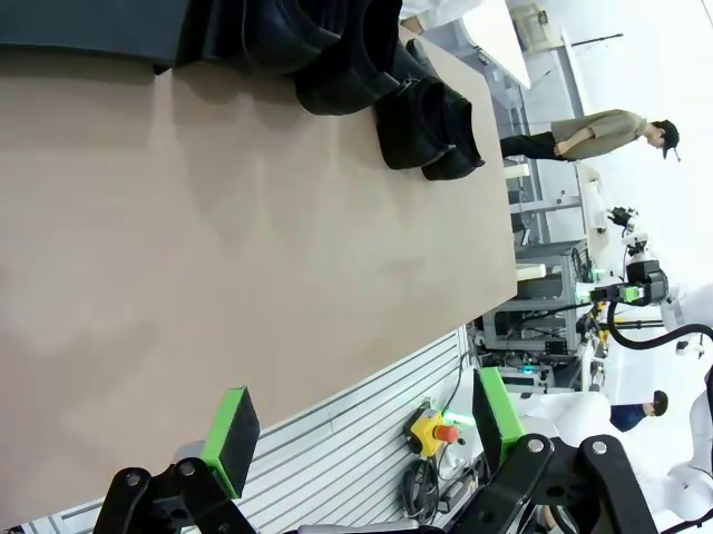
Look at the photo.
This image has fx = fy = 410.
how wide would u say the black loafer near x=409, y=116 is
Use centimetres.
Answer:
About 10.5 cm.
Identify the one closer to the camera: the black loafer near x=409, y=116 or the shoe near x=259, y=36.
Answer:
The shoe.
